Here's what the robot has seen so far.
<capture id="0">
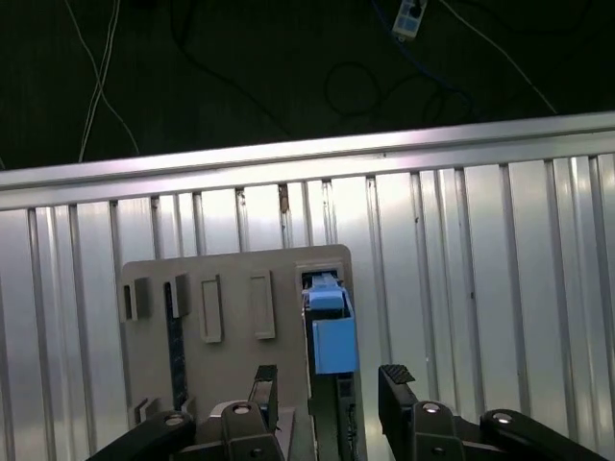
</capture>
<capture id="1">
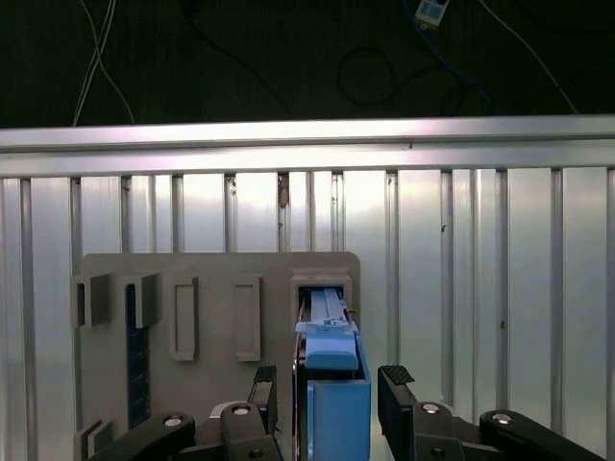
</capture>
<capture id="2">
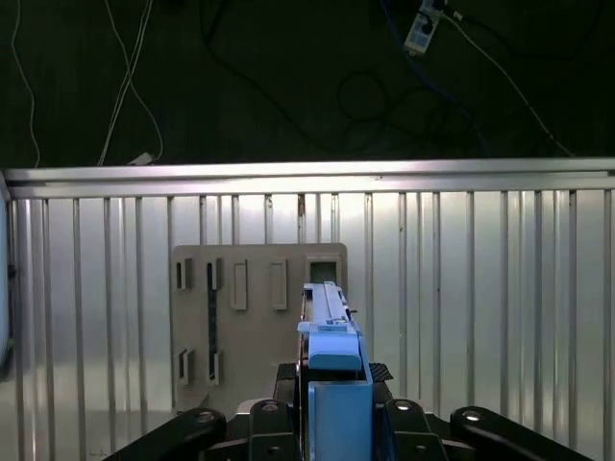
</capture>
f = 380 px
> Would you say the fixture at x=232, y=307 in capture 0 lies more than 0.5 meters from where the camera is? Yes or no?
No.
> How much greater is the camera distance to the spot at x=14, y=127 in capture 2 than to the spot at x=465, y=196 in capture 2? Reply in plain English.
0.876 meters farther.
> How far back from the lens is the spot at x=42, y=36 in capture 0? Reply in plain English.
1.223 meters or so.
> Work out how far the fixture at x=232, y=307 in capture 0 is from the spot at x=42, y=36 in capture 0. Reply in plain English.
Roughly 1.378 meters in a straight line.
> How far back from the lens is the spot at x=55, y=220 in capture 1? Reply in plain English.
About 0.291 meters.
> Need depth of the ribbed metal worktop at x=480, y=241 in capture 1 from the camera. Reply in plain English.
Estimated at 0.279 meters.
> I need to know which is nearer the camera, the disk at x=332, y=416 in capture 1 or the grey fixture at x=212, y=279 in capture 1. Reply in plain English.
Should be the disk.
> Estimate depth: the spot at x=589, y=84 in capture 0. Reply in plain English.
I'd estimate 1.146 meters.
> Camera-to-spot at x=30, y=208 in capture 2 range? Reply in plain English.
Approximately 0.470 meters.
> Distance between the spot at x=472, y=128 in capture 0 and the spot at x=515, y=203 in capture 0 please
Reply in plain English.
~0.077 meters
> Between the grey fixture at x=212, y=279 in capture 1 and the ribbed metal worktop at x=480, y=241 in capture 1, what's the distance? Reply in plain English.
I'd say 0.198 meters.
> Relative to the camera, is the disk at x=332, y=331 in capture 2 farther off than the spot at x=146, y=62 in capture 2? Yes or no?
No.
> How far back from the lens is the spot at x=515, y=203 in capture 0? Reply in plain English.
I'd say 0.339 meters.
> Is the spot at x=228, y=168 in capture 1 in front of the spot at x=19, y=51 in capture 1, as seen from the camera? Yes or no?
Yes.
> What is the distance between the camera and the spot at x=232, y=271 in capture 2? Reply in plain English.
Close to 0.445 meters.
